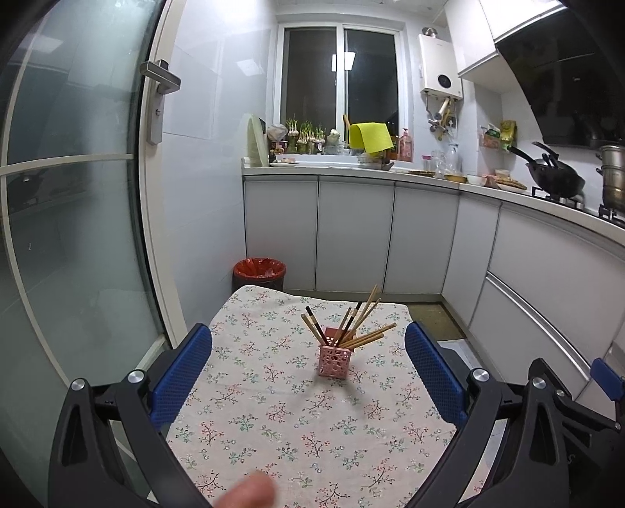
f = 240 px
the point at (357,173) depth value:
112.6 cm.
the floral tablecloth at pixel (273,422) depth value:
38.8 cm.
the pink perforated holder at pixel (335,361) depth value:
48.8 cm.
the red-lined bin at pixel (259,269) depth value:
123.0 cm.
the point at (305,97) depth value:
159.0 cm.
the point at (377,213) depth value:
119.6 cm.
